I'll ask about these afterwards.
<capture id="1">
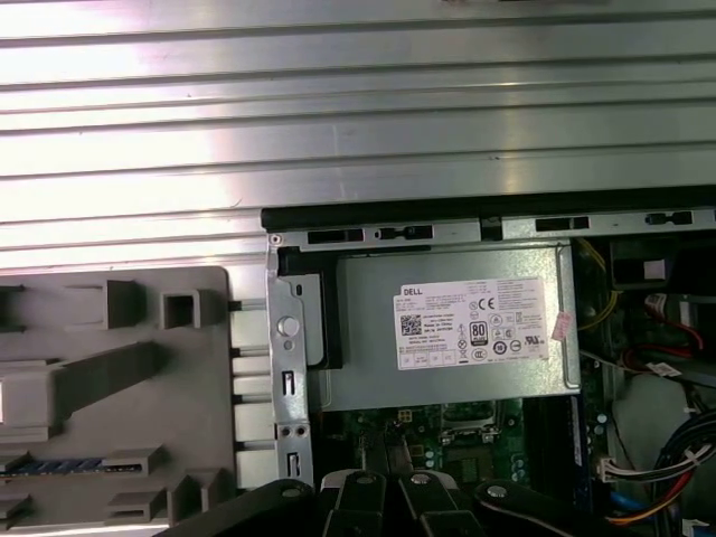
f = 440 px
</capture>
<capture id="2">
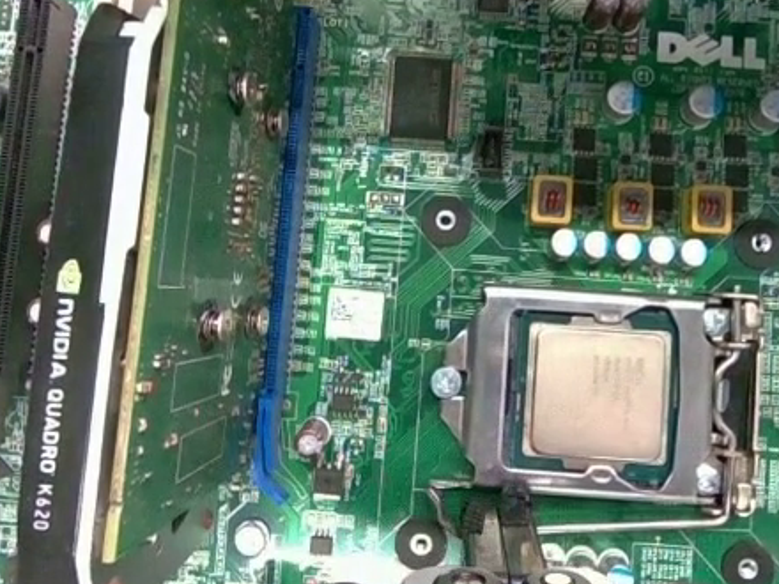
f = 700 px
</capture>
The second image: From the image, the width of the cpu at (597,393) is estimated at 1.3 inches.
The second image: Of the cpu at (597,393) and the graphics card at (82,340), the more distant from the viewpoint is the cpu.
